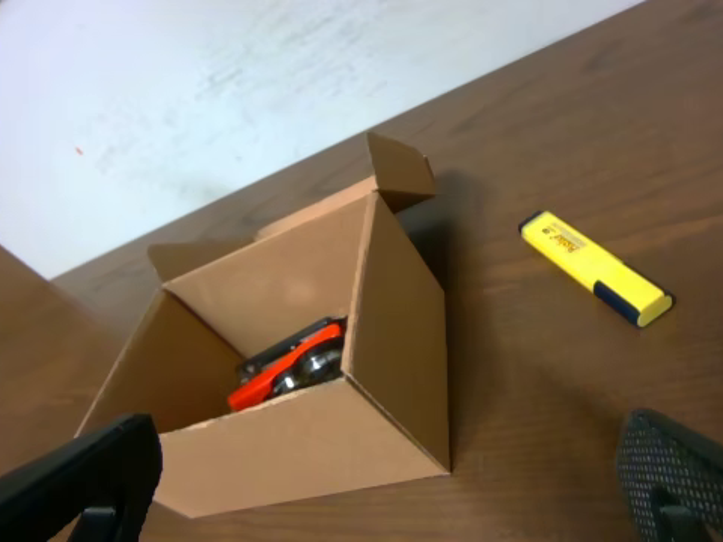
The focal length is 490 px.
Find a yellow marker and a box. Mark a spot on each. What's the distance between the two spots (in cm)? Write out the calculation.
Yellow marker: at (622, 288), depth ≈ 25.8 cm
Box: at (348, 435), depth ≈ 23.1 cm
Difference in the image plane ≈ 15.9 cm
Depth difference = 25.8 - 23.1 = 2.7 cm
Straight-line distance = √(difference in the image plane² + depth difference²) = √(15.9² + 2.7²) = 16.1 cm
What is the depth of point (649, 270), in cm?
27.6
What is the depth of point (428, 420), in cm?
25.3
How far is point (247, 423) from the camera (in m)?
0.225
